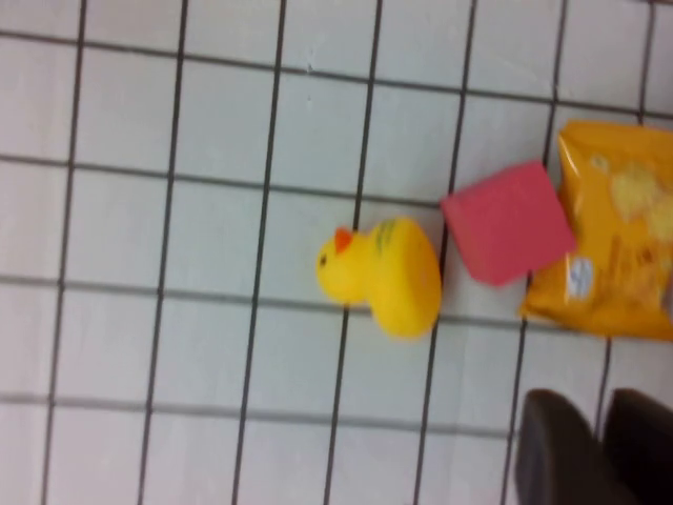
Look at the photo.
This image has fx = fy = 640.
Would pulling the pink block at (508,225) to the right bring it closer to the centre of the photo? No.
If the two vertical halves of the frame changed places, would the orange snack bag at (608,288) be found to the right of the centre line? No.
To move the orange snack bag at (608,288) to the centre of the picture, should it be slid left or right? Left.
